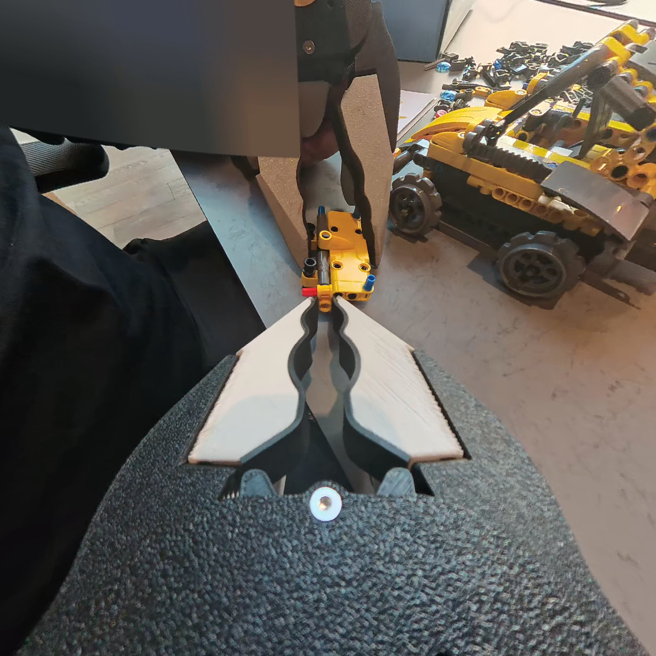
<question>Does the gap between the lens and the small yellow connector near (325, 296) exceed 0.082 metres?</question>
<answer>Yep</answer>
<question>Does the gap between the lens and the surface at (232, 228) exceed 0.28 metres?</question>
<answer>Nope</answer>
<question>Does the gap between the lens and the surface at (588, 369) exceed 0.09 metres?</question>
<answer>Yep</answer>
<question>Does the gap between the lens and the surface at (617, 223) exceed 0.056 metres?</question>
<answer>Yep</answer>
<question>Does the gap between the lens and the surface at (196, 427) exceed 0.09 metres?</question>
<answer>Nope</answer>
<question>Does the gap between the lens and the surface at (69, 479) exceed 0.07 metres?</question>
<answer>Yep</answer>
